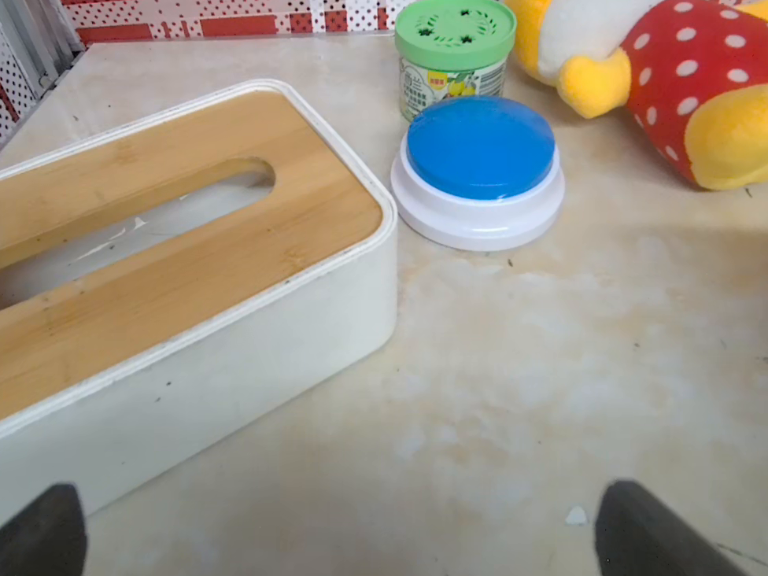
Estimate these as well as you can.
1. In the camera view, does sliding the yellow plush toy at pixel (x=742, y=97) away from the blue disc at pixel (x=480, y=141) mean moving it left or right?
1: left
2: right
2
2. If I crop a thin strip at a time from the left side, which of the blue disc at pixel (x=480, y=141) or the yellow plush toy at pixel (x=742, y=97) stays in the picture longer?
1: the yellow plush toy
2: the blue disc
1
